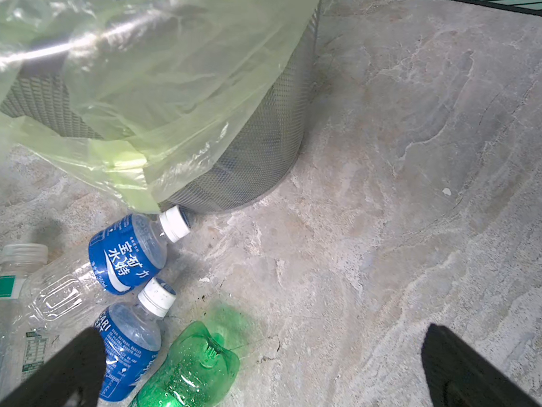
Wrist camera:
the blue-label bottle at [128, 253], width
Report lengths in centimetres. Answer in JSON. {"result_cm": 5.8}
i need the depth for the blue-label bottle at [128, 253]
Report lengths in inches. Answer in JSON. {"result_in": 11.7}
